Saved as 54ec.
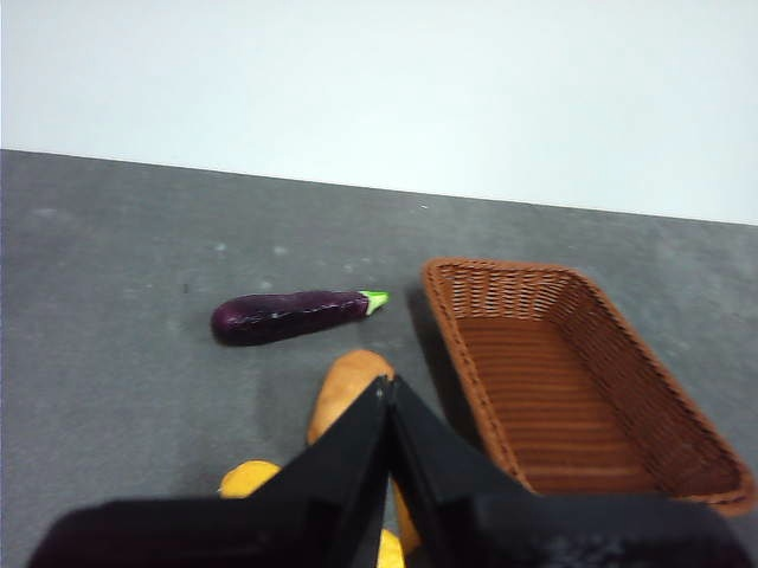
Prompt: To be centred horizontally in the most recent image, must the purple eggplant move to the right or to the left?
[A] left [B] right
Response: B

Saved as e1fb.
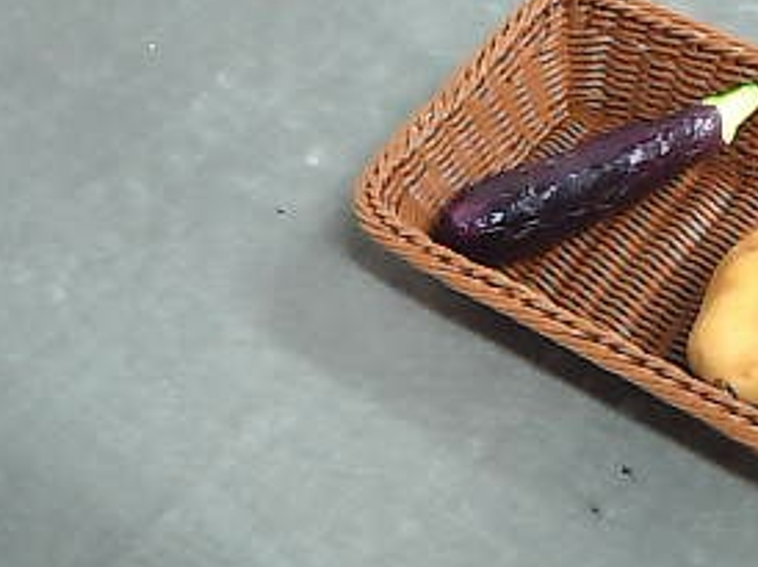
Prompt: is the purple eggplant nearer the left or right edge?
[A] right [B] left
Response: A

